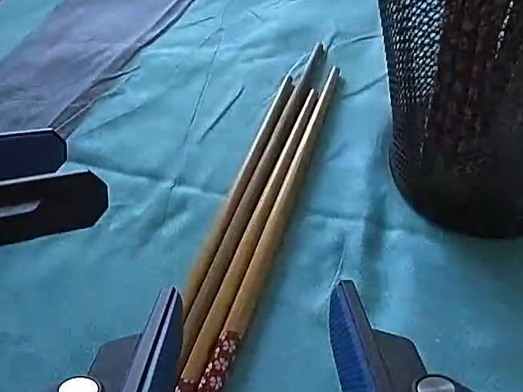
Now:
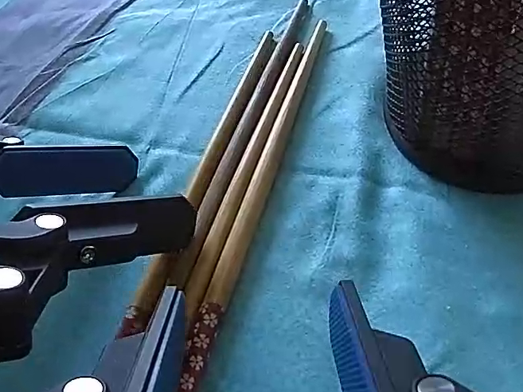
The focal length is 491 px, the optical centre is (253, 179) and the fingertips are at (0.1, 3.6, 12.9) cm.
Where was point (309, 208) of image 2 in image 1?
[318, 247]
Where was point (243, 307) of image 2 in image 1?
[258, 335]
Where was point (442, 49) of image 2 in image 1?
[441, 105]
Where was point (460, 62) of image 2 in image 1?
[457, 118]
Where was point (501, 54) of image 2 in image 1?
[495, 112]
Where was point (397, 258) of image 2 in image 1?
[395, 295]
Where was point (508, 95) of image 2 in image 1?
[500, 148]
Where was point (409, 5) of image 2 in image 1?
[413, 73]
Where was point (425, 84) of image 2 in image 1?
[426, 136]
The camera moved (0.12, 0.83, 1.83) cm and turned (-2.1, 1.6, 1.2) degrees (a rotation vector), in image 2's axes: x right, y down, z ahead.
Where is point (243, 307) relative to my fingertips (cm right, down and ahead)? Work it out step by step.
Same point in image 1: (258, 335)
Lens distortion: small
With the camera's turn undone = (258, 335) rotated by (2.1, -1.6, -1.2) degrees = (247, 315)
Parallax in y = 315 - 307 = 8 px, too small to triangulate
Estimated depth ≈ 14.0 cm
Right of the camera = (x - centre x) * depth / focal length = (243 - 253) * 14.0 / 491 = -0.3 cm
Down from the camera = (y - centre y) * depth / focal length = (307 - 179) * 14.0 / 491 = 3.6 cm
From the fingertips = (right, down, depth) - fingertips = (-0.3, 3.6, 14.0) - (0.1, 3.6, 12.9) = (-0.4, 0.0, 1.1) cm
Would closing now pinch that exact spot? maybe
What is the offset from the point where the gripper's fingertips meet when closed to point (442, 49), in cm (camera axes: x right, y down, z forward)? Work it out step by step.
Same point in image 1: (441, 105)
Lens distortion: too large to triangulate
Estimated depth ≈ 12.0 cm
Right of the camera ≈ 5.0 cm
Down from the camera ≈ -3.4 cm
From the fingertips = (right, down, depth) - fingertips = (5.0, -3.4, 12.0) - (0.1, 3.6, 12.9) = (4.9, -7.0, -0.9) cm
Would closing now pinch that exact spot? no
